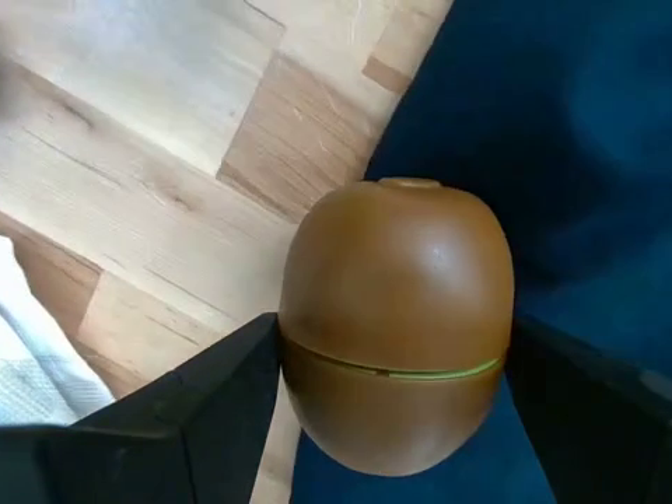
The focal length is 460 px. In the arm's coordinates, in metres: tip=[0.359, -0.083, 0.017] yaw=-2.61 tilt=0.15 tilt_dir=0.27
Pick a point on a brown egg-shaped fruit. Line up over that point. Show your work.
Brown egg-shaped fruit: at (399, 329)
Where the gripper would land: (396, 330)
Gap right in the image ~ 0.001 m
Gap up in the image ~ 0.012 m
Image right, in the arm's axes = (cos(yaw), sin(yaw)) = (cos(-2.61), sin(-2.61)) = (-0.862, -0.507)
Image up, in the arm's axes = (-sin(yaw), cos(yaw)) = (0.507, -0.862)
Move = gap right * image right + gap up * image up = 0.001 * (-0.862, -0.507) + 0.012 * (0.507, -0.862) = (0.005, -0.011) m
New position = tip + move = (0.359, -0.083) + (0.005, -0.011) = (0.364, -0.094) m
Length of the move = sqrt(0.005**2 + (-0.011)**2) = 0.012 m
Lined up before moving (within 0.02 m)? 0.012 < 0.02, so yes
